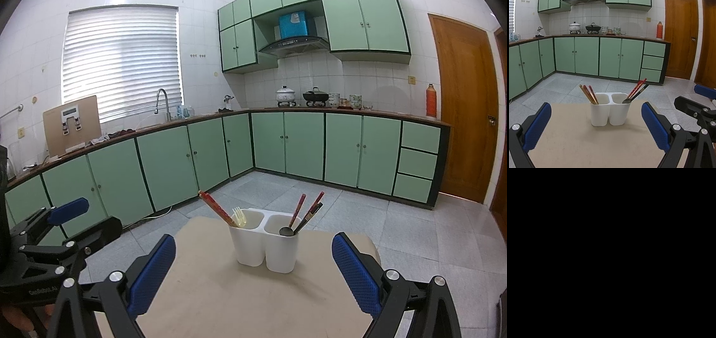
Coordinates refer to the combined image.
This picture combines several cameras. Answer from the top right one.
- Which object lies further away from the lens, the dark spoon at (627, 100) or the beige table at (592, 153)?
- The dark spoon
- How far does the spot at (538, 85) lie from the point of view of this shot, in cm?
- 164.6cm
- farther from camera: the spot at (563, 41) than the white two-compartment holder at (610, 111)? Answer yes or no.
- Yes
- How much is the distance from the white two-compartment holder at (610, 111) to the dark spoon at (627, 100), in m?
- 0.074m
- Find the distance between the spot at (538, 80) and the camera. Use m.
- 1.676m
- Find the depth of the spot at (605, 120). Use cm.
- 44.4cm
